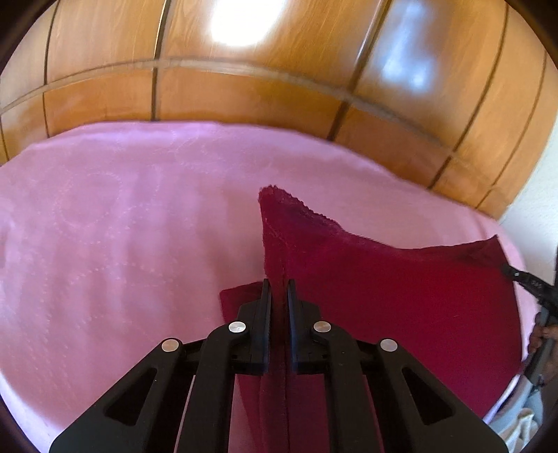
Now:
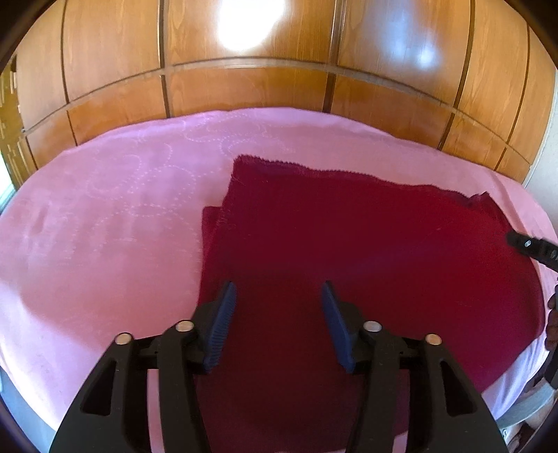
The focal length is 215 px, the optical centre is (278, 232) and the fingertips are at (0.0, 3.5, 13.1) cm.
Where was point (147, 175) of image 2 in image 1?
[131, 213]
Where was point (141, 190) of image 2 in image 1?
[125, 238]
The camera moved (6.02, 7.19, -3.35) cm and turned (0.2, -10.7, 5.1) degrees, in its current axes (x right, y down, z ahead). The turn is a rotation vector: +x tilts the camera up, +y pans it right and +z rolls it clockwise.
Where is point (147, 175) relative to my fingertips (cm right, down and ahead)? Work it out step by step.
Match in image 1: (131, 213)
Lens distortion: too large to triangulate
Depth by eye ≈ 25.2 cm
Right of the camera ≈ -18.2 cm
Down from the camera ≈ -8.0 cm
From the fingertips = (right, down, depth) − fingertips = (-18.2, -8.0, 25.2) − (0.0, 3.5, 13.1) = (-18.2, -11.5, 12.1) cm
If I closed now, would that point be between the fingertips? no
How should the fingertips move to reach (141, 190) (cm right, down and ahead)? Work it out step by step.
Match in image 1: (125, 238)
Lens distortion: too large to triangulate
Depth by eye ≈ 23.1 cm
Right of the camera ≈ -17.4 cm
Down from the camera ≈ -5.4 cm
From the fingertips = (right, down, depth) − fingertips = (-17.4, -5.4, 23.1) − (0.0, 3.5, 13.1) = (-17.4, -8.9, 10.0) cm
If I closed now, would that point be between the fingertips? no
